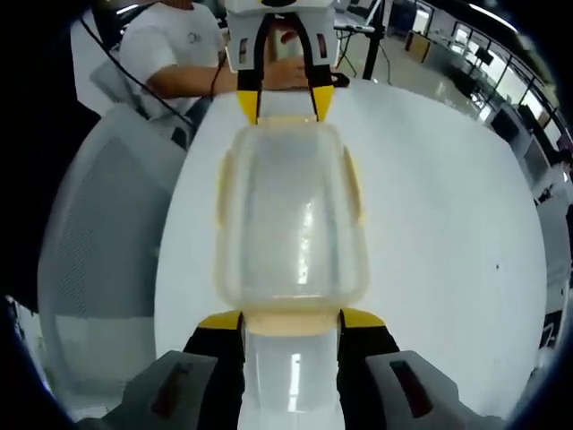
What distance is the point at 424,353 from the camera at?
=> 160mm
I want to know how far the point at 364,243 is from the white round table near 448,206. If it isn't there, say "absent".
=> 184mm
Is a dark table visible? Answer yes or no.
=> No
